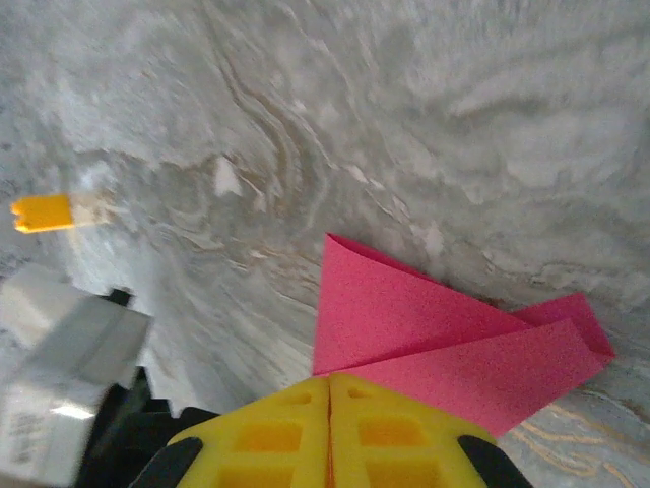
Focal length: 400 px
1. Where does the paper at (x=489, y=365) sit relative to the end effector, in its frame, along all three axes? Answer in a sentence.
You'd move 3.8 cm to the right, 0.4 cm up and 0.5 cm forward.
